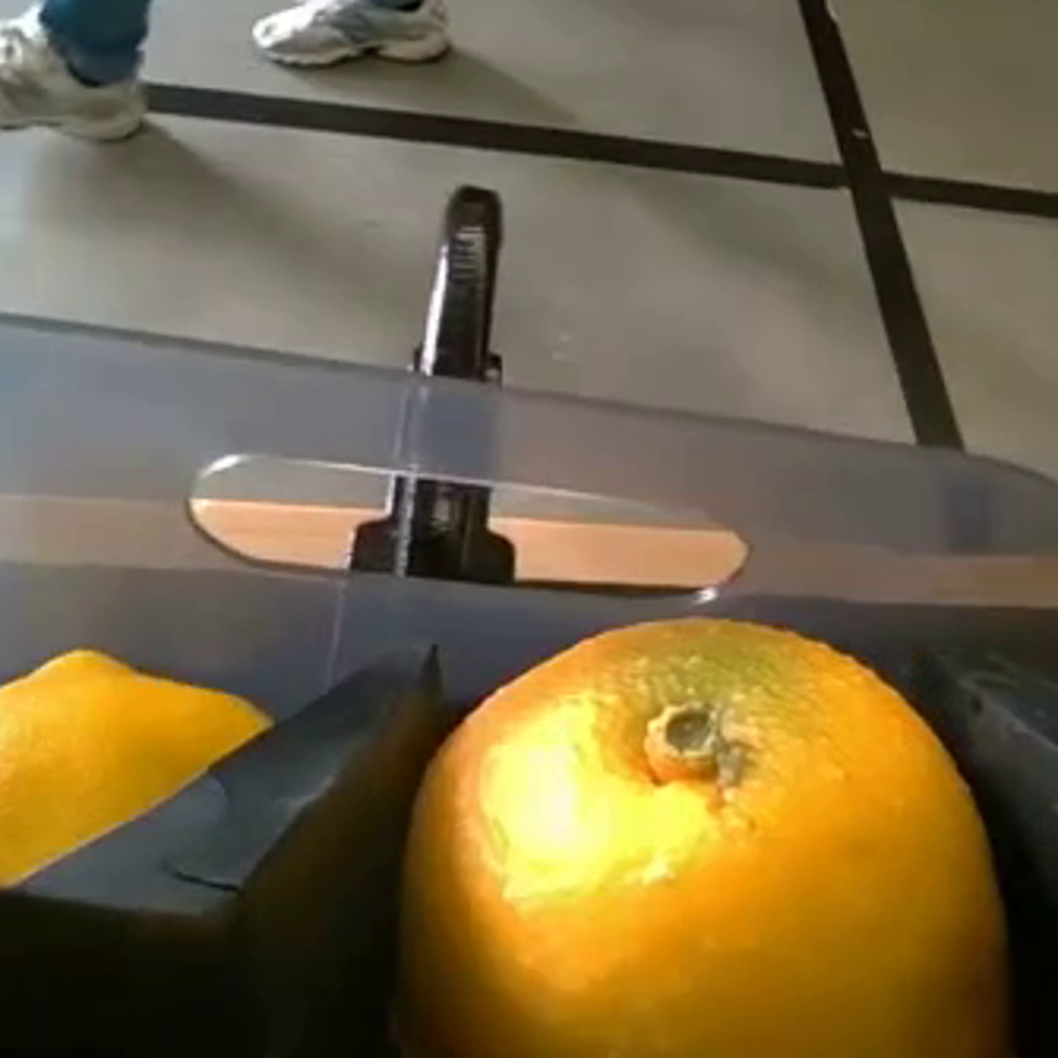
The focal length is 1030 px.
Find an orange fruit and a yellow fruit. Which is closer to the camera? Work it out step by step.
Orange fruit: at (680, 791), depth ≈ 7.2 cm
Yellow fruit: at (42, 775), depth ≈ 9.8 cm
Compare the depths: 7.2 < 9.8
Closer: orange fruit
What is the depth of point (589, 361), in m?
1.404
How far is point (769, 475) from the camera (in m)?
0.115
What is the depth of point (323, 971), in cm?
6.9
